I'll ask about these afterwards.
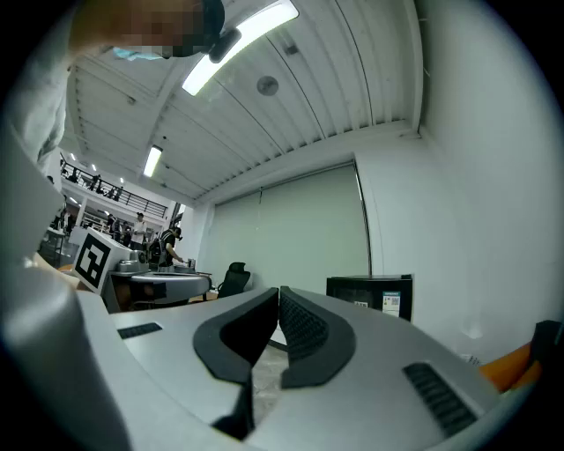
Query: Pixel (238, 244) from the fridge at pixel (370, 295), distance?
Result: Roughly 8.1 feet.
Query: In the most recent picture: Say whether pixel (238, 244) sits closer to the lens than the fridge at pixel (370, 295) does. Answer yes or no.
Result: No.
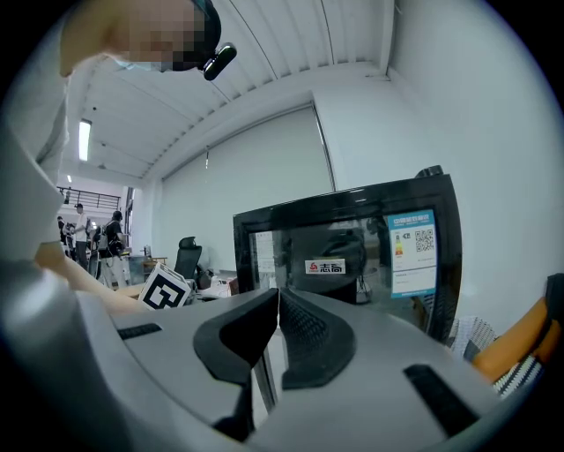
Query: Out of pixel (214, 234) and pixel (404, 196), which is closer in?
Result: Pixel (404, 196).
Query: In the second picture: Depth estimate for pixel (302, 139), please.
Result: Roughly 4.5 feet.
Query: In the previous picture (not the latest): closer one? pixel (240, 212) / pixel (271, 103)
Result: Pixel (271, 103).
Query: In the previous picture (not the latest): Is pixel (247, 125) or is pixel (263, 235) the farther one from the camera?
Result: Pixel (263, 235).
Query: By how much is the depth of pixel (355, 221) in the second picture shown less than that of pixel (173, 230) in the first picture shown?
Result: 6.4 feet.
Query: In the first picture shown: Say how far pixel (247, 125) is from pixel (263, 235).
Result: Roughly 5.9 feet.
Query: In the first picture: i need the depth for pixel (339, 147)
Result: Roughly 5.5 feet.
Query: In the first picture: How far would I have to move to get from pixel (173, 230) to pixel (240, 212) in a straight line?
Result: Roughly 4.7 feet.
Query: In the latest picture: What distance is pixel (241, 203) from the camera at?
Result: Roughly 5.3 feet.
